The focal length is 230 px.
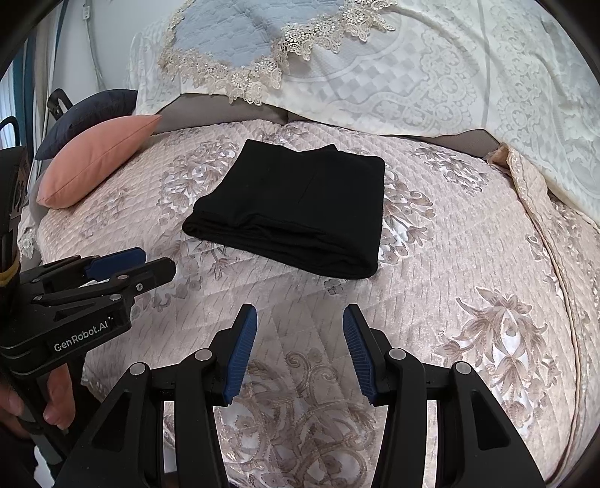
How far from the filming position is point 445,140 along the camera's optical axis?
0.38 meters

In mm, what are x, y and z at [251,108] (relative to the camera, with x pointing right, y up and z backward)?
(-122, 375, -514)

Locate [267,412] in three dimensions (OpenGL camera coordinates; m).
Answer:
(-0.021, -0.113, -0.133)

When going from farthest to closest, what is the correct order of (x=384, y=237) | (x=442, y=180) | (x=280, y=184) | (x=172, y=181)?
(x=172, y=181)
(x=442, y=180)
(x=280, y=184)
(x=384, y=237)

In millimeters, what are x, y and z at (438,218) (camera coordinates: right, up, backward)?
(173, 41, -245)

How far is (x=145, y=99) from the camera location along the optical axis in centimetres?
57.6

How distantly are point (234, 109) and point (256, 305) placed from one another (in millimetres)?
557

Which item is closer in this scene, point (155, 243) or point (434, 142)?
point (155, 243)

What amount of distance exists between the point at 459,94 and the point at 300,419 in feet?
1.86

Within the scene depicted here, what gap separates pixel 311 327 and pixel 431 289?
0.377ft

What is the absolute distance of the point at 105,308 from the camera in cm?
7.7

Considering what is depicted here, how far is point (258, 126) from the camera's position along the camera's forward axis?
0.51 m

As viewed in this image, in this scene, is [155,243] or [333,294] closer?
[333,294]

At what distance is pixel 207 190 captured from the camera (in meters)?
0.37

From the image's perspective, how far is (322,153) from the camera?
31.6 centimetres

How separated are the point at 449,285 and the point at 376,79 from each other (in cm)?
42.4

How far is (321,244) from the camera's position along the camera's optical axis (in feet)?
0.62

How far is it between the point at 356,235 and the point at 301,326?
0.09 meters

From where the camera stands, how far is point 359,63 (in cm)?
35.2

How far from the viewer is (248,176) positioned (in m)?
0.27

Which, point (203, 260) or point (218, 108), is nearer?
point (203, 260)

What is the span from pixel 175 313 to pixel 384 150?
40.8 centimetres

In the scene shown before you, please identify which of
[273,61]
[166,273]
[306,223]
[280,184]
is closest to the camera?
[166,273]
